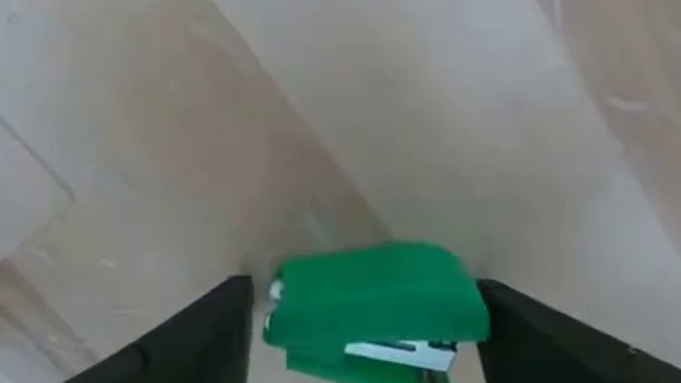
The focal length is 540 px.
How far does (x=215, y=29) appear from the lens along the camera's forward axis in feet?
0.297

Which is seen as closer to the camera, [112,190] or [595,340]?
[595,340]

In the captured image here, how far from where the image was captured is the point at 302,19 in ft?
0.297

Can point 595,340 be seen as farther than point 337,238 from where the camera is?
No

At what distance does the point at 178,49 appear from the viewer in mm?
91

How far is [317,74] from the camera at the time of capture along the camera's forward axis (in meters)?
0.093

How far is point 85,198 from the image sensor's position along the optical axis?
99 mm

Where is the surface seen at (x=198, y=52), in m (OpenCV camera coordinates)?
(-0.024, -0.024, 0.091)

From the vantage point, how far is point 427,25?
0.092 metres

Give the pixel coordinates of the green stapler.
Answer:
(367, 320)

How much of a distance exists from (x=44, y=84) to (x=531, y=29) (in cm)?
8.4

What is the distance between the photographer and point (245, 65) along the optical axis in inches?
3.64

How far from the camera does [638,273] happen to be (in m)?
0.108

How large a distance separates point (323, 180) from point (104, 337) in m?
0.056

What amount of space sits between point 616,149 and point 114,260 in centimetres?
9.6

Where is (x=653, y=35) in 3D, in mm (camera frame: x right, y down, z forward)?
(53, -26, 94)
